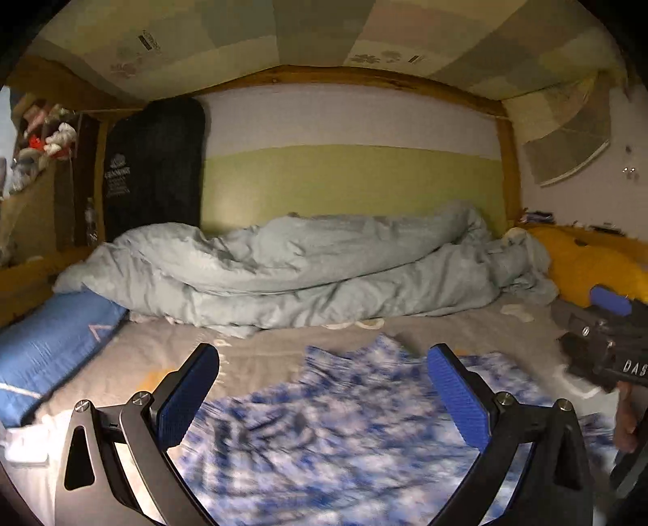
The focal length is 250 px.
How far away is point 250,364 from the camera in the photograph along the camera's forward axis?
458 millimetres

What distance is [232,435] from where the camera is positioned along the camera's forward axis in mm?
248

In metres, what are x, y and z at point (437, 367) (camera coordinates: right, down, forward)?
(0.051, 0.043, 0.098)

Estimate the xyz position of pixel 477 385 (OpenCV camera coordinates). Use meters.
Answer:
(0.055, 0.041, 0.071)

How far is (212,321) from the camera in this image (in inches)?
22.51

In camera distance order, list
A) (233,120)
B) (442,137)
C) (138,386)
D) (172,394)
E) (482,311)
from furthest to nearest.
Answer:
(442,137) → (233,120) → (482,311) → (138,386) → (172,394)

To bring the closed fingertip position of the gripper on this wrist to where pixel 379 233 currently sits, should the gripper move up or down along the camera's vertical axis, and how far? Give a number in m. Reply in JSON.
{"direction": "up", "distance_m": 0.144}

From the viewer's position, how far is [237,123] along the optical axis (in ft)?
2.721

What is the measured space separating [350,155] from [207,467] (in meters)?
1.027

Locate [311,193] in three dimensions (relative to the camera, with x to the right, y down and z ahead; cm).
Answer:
(-4.9, -30.8, 92.8)

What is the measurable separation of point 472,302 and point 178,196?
1080 millimetres

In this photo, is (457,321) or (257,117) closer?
(457,321)

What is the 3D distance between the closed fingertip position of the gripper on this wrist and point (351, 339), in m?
0.420

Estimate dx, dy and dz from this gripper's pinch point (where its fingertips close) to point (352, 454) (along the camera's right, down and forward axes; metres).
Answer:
(0.033, 0.175, 0.101)

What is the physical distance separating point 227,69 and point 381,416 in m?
1.070

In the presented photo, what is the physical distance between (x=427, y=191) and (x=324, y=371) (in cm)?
88.8

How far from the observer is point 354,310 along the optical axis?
1.951 ft

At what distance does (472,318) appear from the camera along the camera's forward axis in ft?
1.852

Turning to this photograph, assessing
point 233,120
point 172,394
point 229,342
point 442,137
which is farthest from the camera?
point 442,137

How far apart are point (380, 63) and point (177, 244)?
949 mm

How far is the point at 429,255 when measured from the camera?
682mm

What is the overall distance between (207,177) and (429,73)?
1.004 m

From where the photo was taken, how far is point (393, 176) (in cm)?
94.8

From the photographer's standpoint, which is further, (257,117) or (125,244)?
(257,117)

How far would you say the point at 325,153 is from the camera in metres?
0.901

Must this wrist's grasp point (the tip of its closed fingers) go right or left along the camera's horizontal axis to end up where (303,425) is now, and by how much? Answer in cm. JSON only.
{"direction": "left", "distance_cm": 2.7}

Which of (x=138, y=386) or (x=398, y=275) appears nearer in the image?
(x=138, y=386)
